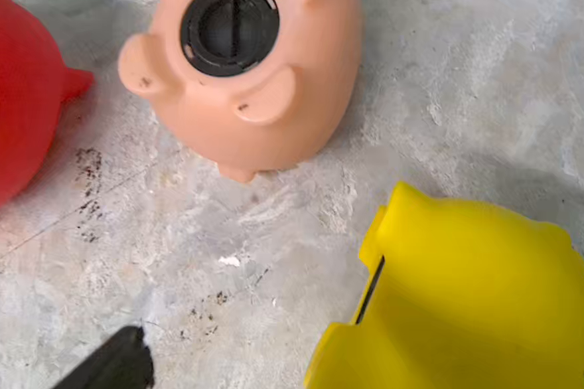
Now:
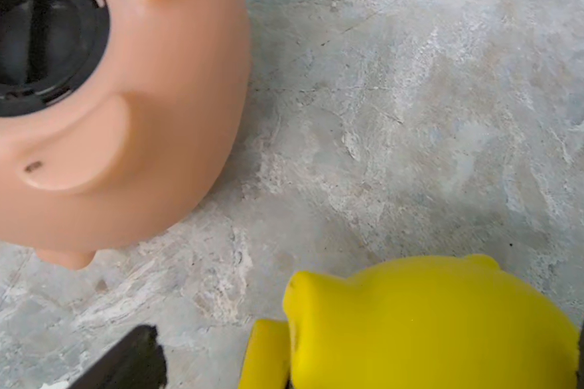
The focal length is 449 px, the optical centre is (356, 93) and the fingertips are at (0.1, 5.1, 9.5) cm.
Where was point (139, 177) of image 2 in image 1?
[292, 122]
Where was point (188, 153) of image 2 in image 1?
[321, 109]
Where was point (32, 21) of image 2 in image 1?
[232, 17]
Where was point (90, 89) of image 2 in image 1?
[269, 62]
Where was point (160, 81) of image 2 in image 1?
[309, 58]
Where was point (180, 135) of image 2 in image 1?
[317, 97]
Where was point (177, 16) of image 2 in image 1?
[321, 16]
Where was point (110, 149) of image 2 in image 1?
[285, 99]
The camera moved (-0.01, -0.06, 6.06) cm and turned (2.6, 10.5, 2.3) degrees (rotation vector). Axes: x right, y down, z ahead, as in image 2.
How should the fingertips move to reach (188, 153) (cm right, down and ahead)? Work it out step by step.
In image 1: (321, 109)
Lens distortion: small
With the camera's turn undone = (321, 109) rotated by (-2.6, -10.5, -2.3) degrees = (237, 133)
Disparity in x = 237 - 188 = 49 px
Pixels from centre = 237 - 356 = -119 px
Depth = (focal length * move right - pixels from centre * move ahead) / disparity = (449 * (-0.01) - (-119) * 6.06) / 49 = (-4.49 - (-721.14)) / 49 = 716.65 / 49 = 14.6 cm
Right of the camera ~ -5.5 cm
Down from the camera ~ 1.8 cm
From the fingertips = (right, down, depth) - fingertips = (-5.5, 1.8, 14.6) - (0.1, 5.1, 9.5) = (-5.6, -3.3, 5.1) cm
Between the fingers? no
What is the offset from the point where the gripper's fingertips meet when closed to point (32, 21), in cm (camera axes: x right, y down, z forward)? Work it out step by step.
In image 1: (232, 17)
Lens distortion: small
With the camera's turn undone = (232, 17) rotated by (-2.6, -10.5, -2.3) degrees = (136, 40)
Disparity in x = 136 - 32 = 104 px
Pixels from centre = 136 - 356 = -220 px
Depth = (focal length * move right - pixels from centre * move ahead) / disparity = (449 * (-0.01) - (-220) * 6.06) / 104 = (-4.49 - (-1333.2)) / 104 = 1328.71 / 104 = 12.8 cm
Right of the camera ~ -9.3 cm
Down from the camera ~ -1.9 cm
From the fingertips = (right, down, depth) - fingertips = (-9.3, -1.9, 12.8) - (0.1, 5.1, 9.5) = (-9.4, -7.0, 3.3) cm
Between the fingers? no
